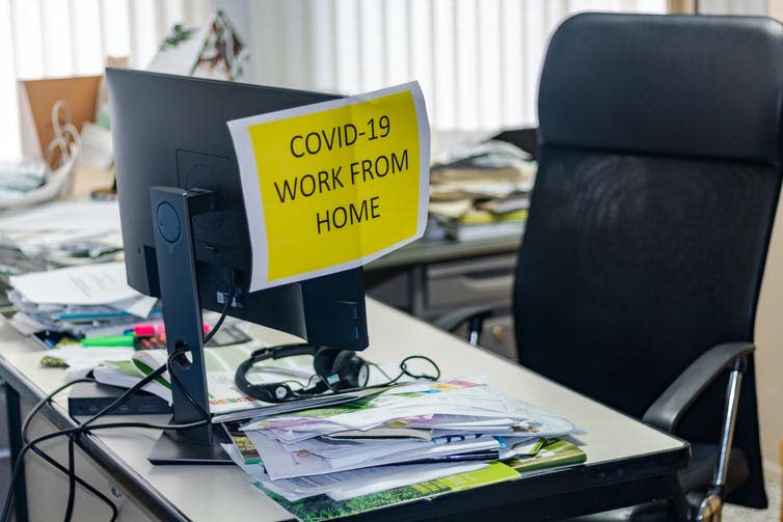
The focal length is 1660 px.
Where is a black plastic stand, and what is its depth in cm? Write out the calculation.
Location: (182, 326)
Edges: (173, 187), (192, 463)
Apparent size = √((192 − 173)² + (463 − 187)²) = 277 px
True size ≈ 35.8 cm
Depth = focal length × true size / apparent size = 1660 × 35.8 / 277 = 214.5 cm
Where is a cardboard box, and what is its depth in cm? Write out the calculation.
Location: (45, 102)
Edges: (22, 133), (100, 76)
Apparent size = √((100 − 22)² + (133 − 76)²) = 97 px
True size ≈ 21.1 cm
Depth = focal length × true size / apparent size = 1660 × 21.1 / 97 = 361.1 cm
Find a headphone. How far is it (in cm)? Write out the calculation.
Location: (323, 365)
Edges: (234, 379), (369, 366)
Apparent size = √((369 − 234)² + (379 − 366)²) = 136 px
True size ≈ 18.8 cm
Depth = focal length × true size / apparent size = 1660 × 18.8 / 136 = 229.5 cm
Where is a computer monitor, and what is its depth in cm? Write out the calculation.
Location: (218, 221)
Edges: (146, 72), (218, 451)
Apparent size = √((218 − 146)² + (451 − 72)²) = 386 px
True size ≈ 50.5 cm
Depth = focal length × true size / apparent size = 1660 × 50.5 / 386 = 217.2 cm
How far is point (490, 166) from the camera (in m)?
3.727
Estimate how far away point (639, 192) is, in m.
2.747
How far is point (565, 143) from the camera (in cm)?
285.0
